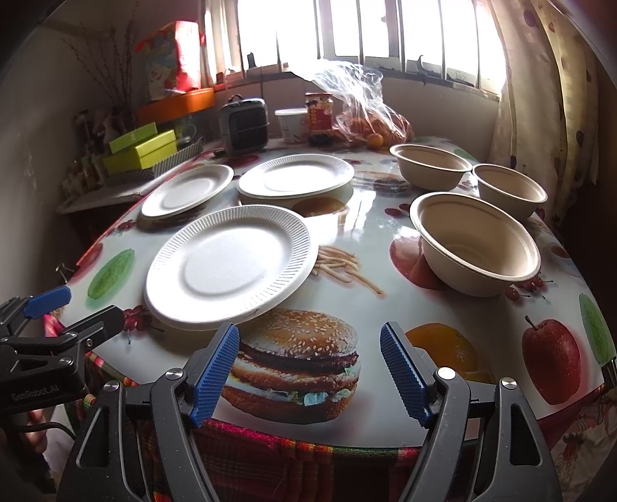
Prompt: pixel (x=335, y=116) further from lens than pixel (x=297, y=441)
Yes or no?
Response: yes

Prompt: Which one is less deep in the scene, pixel (x=165, y=173) or pixel (x=159, y=246)?
Response: pixel (x=159, y=246)

Prompt: How much distance separates the camera from pixel (x=326, y=293)?
Response: 18.7 centimeters

Prompt: depth from camera for pixel (x=344, y=81)
Response: 47.9 centimeters

Prompt: Range to pixel (x=104, y=257)?
Response: 25.9 centimeters

Prompt: What is the true 3D distance from pixel (x=165, y=173) to pixel (x=344, y=81)?
Response: 53.7 centimeters

